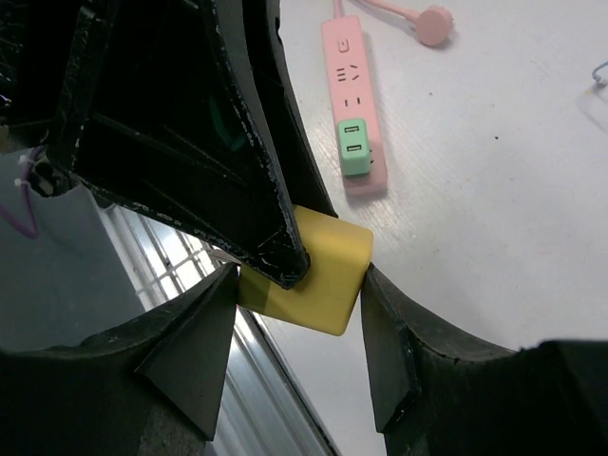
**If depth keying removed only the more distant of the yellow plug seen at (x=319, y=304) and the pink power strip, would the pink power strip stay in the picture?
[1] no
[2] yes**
[1]

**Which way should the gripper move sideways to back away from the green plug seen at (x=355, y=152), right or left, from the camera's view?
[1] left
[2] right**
[1]

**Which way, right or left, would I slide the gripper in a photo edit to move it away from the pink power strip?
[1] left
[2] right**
[1]

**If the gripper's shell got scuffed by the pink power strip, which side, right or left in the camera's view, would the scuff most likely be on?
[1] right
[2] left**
[1]

